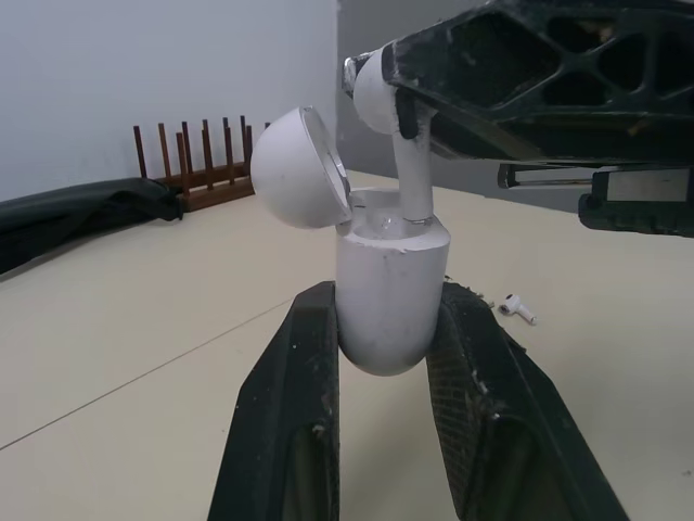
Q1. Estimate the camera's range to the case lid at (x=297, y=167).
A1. 6.9 cm

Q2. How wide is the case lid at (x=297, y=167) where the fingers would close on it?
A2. 1.6 cm

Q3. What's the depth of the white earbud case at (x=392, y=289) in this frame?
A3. 7.3 cm

